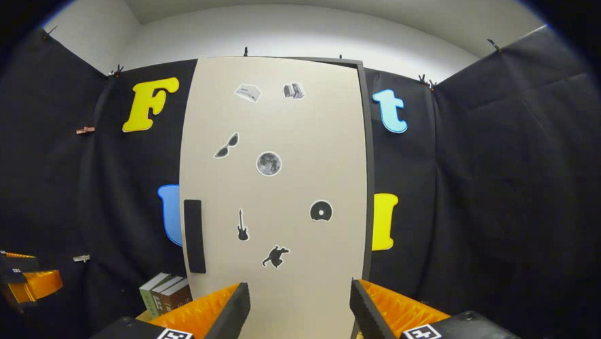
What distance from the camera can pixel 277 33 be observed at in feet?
3.364

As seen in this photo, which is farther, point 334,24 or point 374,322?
point 334,24

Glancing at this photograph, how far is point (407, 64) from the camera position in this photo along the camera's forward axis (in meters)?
1.197

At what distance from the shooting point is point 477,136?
2.315 ft

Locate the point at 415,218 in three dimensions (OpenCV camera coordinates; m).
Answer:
(0.545, 0.250, 0.899)

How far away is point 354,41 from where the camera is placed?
116.1cm

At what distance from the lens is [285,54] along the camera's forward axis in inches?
40.92

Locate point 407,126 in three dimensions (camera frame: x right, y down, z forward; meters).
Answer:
(0.520, -0.249, 0.954)

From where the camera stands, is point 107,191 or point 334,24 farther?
point 334,24

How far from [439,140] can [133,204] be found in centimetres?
145.2

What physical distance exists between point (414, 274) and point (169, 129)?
136.3 cm

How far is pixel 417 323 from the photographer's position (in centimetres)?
6.7

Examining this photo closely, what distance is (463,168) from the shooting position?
2.599ft

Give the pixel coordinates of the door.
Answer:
[294, 290]

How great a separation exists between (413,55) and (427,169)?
981 mm

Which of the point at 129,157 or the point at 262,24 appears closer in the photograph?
the point at 129,157

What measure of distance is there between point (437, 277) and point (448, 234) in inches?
10.40

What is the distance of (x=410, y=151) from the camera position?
94.3 cm
